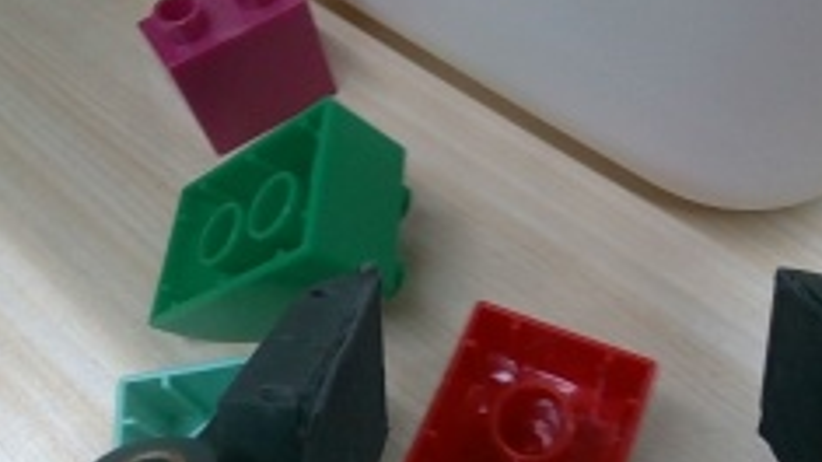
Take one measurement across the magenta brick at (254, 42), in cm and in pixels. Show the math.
Real span ~ 3.1 cm
Opposite edges: (179, 84), (311, 11)
Apparent span = sqrt((311 - 179)**2 + (84 - 11)**2) = 151 px
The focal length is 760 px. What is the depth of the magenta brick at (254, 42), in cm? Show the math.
Depth = focal length * real span / apparent span = 760 * 3.1 / 151 = 15.6 cm
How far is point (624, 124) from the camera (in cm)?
14.3
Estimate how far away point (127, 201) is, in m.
0.17
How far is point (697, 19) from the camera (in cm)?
11.3
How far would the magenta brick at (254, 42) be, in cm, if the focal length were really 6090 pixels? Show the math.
Depth = focal length * real span / apparent span = 6090 * 3.1 / 151 = 125.0 cm
